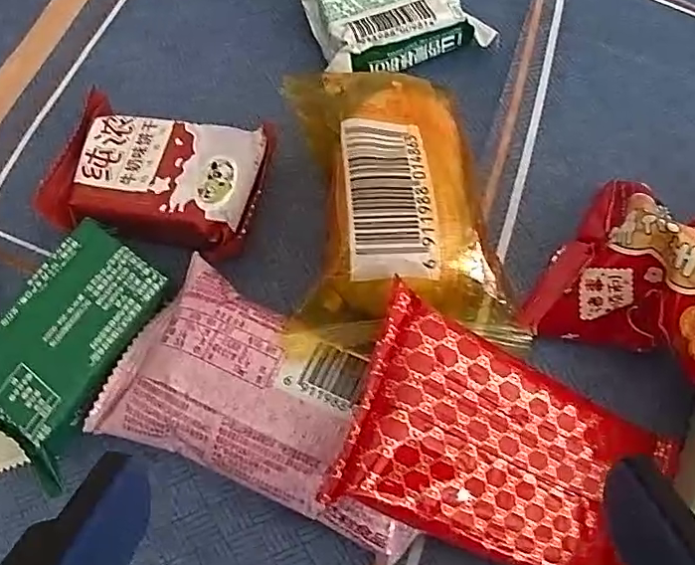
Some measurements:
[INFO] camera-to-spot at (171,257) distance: 21 centimeters
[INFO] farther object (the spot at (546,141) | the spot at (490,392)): The spot at (546,141)
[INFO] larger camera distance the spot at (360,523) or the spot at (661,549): The spot at (360,523)
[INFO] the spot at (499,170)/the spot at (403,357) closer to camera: The spot at (403,357)
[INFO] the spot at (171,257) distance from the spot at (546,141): 15 centimeters
